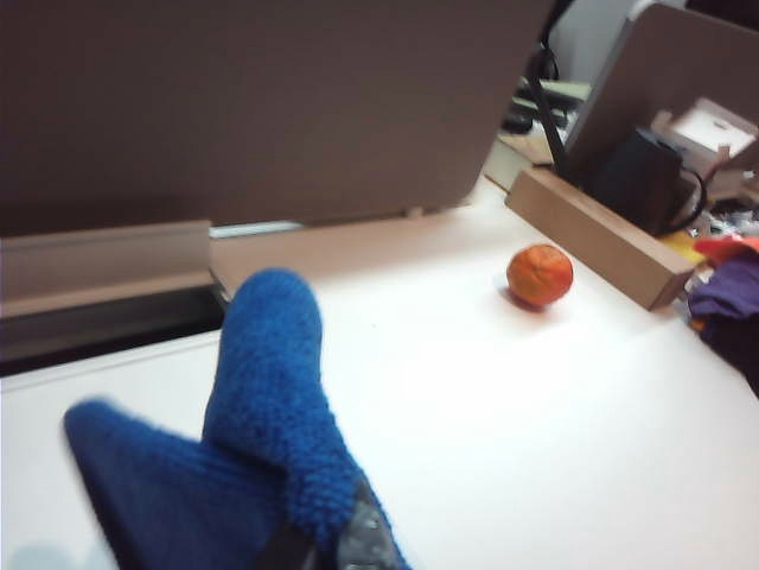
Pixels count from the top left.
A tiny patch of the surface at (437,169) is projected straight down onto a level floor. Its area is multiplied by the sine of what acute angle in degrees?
4

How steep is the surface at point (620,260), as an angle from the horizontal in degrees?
88

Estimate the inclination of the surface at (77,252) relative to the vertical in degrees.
5

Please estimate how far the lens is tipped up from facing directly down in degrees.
56

